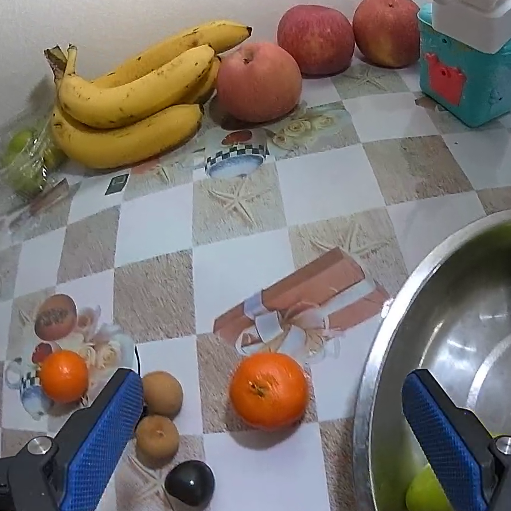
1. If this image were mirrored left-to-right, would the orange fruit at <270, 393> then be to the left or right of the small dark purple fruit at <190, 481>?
Left.
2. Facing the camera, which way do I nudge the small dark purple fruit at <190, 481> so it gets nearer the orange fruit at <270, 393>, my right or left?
Left.
